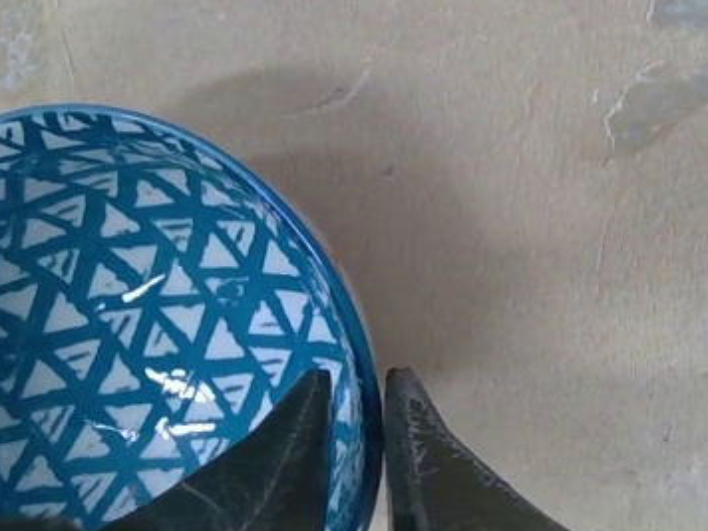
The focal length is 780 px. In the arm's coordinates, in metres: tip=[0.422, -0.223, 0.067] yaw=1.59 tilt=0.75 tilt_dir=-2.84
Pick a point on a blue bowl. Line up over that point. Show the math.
Blue bowl: pixel (88, 305)
Going straight down, the gripper lands at: (413, 337)
Offset right in the picture ~ -0.079 m
Offset up in the picture ~ 0.008 m
Picture right, in the arm's axes = (cos(yaw), sin(yaw)) = (cos(1.59), sin(1.59)) = (-0.019, 1.000)
Picture up, in the arm's axes = (-sin(yaw), cos(yaw)) = (-1.000, -0.019)
Move = offset right * picture right + offset up * picture up = -0.079 * (-0.019, 1.000) + 0.008 * (-1.000, -0.019) = (-0.006, -0.079) m
Target = tip + move = (0.422, -0.223) + (-0.006, -0.079) = (0.416, -0.302) m
Distance to move = sqrt((-0.006)**2 + (-0.079)**2) = 0.079 m
Lined up before the move (within 0.02 m)? 0.079 >= 0.02, so no
